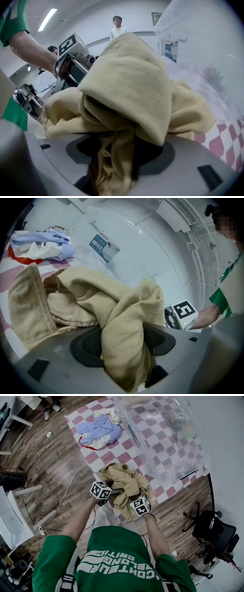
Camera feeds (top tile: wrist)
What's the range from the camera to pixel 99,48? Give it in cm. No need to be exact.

226 cm

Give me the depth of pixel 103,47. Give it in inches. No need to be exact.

88 in

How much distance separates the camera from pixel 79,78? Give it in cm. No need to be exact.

9 cm

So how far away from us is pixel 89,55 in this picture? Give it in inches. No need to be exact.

6 in

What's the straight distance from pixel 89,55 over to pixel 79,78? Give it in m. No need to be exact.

0.10 m

